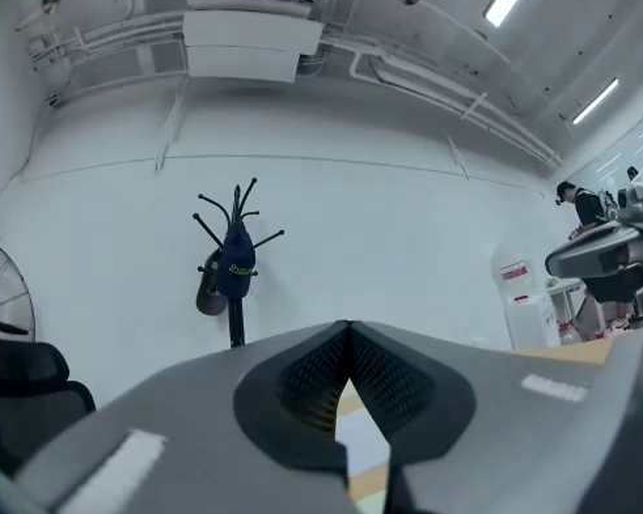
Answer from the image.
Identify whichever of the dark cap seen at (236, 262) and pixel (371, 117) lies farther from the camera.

Pixel (371, 117).

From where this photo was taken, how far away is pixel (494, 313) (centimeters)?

114.8 cm.

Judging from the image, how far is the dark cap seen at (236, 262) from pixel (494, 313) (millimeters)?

1681 mm.

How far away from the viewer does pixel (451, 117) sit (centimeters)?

205.1 cm.

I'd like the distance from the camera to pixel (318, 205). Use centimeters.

109.9 cm.

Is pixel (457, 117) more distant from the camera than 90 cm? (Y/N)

Y.

